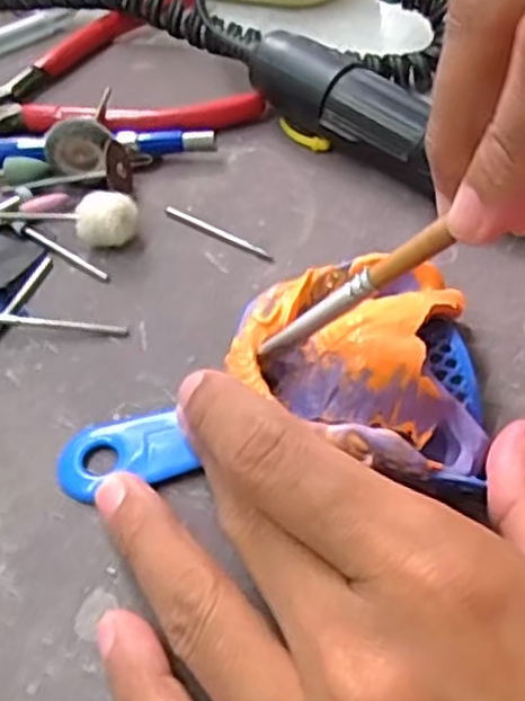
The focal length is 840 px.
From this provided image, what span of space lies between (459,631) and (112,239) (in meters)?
0.171

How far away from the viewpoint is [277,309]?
0.220 metres

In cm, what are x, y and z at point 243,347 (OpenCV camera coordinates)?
(-0.4, -0.1, 21.4)

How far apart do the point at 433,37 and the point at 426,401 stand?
18.6 cm

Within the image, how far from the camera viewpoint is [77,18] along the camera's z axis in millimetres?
356

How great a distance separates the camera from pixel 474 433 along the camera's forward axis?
21.1cm

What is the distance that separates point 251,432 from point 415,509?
0.035 metres

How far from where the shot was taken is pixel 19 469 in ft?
0.733

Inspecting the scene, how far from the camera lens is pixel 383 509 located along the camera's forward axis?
0.151m

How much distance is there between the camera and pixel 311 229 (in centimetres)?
27.8

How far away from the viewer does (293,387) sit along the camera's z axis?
0.714 ft

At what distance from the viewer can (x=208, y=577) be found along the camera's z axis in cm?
17.6

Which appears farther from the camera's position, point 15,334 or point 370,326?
point 15,334

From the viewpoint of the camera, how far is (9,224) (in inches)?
10.93

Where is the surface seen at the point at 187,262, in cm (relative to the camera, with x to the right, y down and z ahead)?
(-2.4, -2.9, 26.8)

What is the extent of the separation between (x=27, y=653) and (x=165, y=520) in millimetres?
41

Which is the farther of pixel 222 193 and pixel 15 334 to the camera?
pixel 222 193

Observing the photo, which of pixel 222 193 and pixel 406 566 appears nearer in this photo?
pixel 406 566

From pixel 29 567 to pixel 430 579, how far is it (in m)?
0.108

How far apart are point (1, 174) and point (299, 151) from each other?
10.4cm

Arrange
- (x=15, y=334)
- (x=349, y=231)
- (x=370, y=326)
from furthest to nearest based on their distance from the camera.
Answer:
1. (x=349, y=231)
2. (x=15, y=334)
3. (x=370, y=326)

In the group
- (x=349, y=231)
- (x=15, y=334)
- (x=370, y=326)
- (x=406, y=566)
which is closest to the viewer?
(x=406, y=566)

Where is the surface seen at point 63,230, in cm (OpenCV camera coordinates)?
(-6.4, -3.9, 27.5)
